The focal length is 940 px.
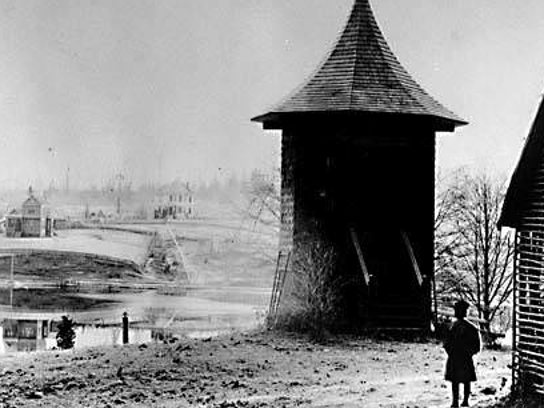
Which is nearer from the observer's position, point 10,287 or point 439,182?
point 10,287

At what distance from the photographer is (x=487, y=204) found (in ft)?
168

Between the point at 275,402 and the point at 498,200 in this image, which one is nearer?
the point at 275,402

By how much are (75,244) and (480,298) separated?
68.7ft

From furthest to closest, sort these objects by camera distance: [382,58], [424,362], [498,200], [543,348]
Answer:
[498,200] > [382,58] > [424,362] > [543,348]

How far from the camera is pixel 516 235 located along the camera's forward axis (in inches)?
683

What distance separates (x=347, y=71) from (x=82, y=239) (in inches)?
644

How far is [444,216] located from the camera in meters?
50.1

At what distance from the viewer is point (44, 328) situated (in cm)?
3830

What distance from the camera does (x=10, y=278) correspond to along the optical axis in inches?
1623

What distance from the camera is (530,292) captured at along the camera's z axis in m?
16.7

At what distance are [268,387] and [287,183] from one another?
1241cm

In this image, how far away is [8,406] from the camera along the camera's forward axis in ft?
56.7

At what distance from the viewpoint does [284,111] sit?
29.9 metres

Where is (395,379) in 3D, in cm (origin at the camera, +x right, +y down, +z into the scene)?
(272, 387, 2088)

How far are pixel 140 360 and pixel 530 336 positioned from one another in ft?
31.0

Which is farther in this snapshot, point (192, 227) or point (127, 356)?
point (192, 227)

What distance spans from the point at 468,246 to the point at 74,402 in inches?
1430

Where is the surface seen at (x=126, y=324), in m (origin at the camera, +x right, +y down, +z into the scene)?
(-4.75, 3.92, 30.59)

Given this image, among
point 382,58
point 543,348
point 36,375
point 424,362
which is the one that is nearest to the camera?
point 543,348

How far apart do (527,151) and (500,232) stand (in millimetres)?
32414

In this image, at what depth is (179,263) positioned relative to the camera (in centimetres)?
4420

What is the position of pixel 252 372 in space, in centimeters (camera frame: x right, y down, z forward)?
(-44, 381, 2130)
